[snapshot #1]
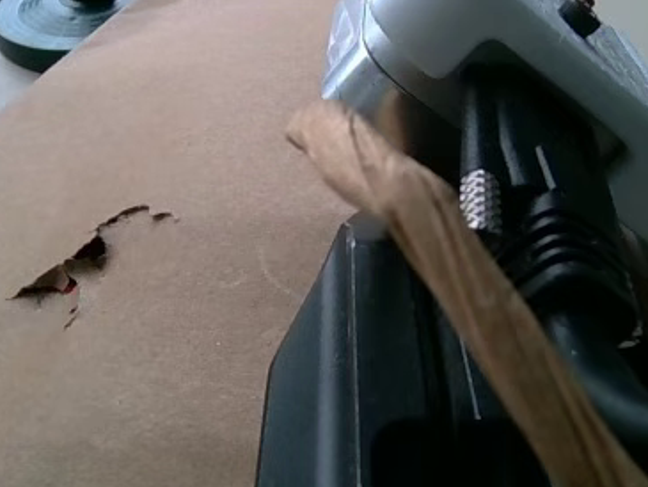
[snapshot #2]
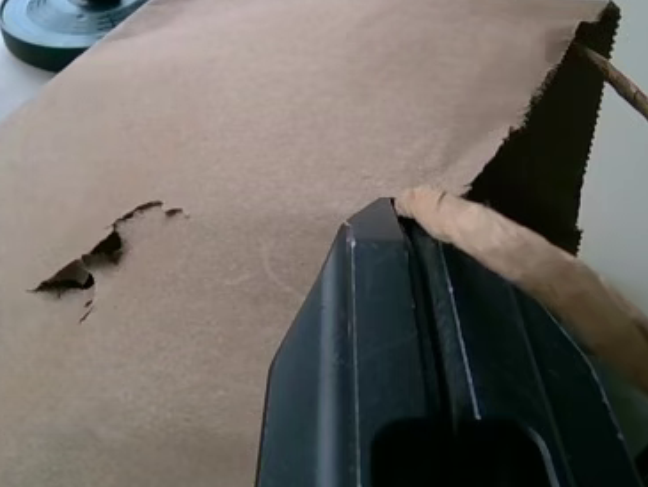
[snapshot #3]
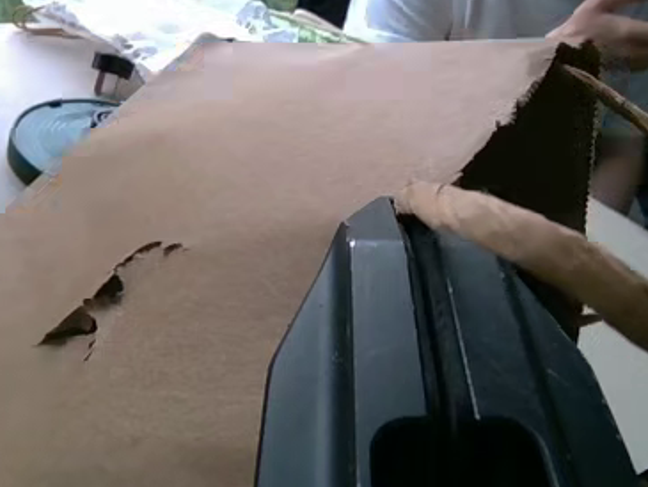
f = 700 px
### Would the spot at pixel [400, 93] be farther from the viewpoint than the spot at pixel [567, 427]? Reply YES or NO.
YES

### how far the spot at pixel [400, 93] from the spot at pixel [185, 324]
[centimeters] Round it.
It comes to 7 cm.

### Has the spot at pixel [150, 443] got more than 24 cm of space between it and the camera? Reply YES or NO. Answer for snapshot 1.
NO

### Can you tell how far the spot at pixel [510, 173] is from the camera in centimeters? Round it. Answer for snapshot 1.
Roughly 7 cm.

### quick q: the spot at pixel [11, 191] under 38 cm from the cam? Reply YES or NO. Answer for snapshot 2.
YES

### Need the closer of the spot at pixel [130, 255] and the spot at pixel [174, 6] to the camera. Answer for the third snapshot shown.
The spot at pixel [130, 255] is the nearer one.

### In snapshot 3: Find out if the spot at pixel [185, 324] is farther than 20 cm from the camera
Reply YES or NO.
NO

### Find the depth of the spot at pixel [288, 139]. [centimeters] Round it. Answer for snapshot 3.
It's about 14 cm away.

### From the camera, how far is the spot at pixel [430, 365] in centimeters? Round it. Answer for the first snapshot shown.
Close to 7 cm.

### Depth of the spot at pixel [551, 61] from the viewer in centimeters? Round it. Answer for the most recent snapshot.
The camera is 12 cm from the spot at pixel [551, 61].

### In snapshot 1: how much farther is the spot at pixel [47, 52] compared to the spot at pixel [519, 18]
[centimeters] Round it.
By about 30 cm.

